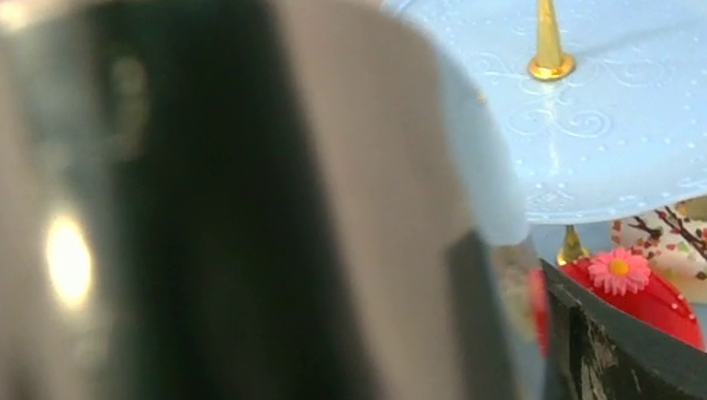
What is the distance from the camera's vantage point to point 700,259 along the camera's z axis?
20.5cm

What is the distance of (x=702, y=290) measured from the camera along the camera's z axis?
0.207m

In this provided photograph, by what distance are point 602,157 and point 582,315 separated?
0.081 m

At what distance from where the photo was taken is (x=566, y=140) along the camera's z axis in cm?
16.9

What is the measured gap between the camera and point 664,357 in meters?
0.072

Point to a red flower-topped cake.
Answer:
(634, 290)

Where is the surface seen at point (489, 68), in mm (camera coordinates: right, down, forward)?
(46, -44, 201)

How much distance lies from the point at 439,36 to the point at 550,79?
1.98 inches

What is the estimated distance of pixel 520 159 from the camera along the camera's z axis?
16.8cm

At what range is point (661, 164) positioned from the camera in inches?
5.87

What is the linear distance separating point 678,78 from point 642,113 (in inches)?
0.67

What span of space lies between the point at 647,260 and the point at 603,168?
7.4 centimetres

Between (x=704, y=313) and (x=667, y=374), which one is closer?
(x=667, y=374)

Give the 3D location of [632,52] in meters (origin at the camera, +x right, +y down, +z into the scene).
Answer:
(0.087, -0.046, 0.183)

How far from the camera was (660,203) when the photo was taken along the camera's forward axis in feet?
0.459

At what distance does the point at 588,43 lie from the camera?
193mm
